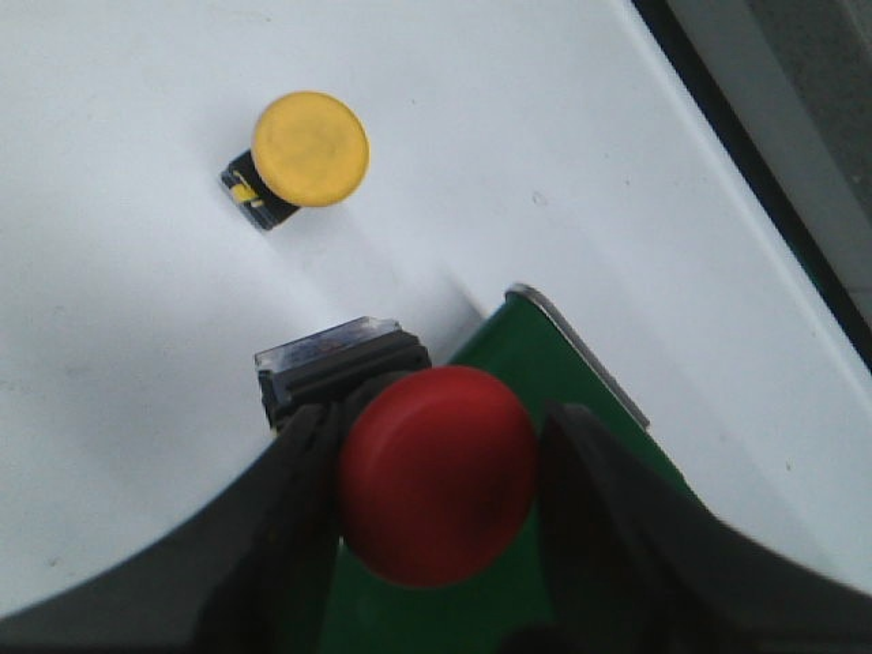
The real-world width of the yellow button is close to 3.8cm.
